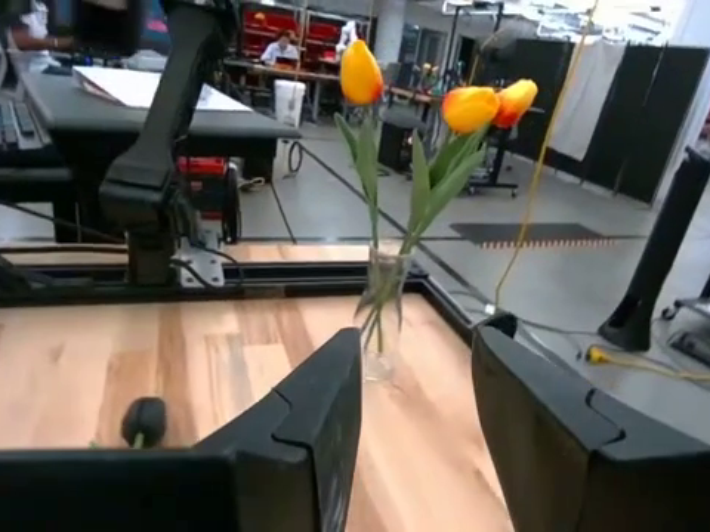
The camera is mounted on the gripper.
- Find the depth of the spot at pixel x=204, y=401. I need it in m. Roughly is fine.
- roughly 0.45 m
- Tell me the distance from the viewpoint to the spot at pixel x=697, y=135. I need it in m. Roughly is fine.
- roughly 4.82 m
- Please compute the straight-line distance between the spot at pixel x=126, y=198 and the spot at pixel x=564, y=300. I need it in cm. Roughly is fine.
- roughly 278 cm
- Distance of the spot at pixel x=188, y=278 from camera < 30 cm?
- no
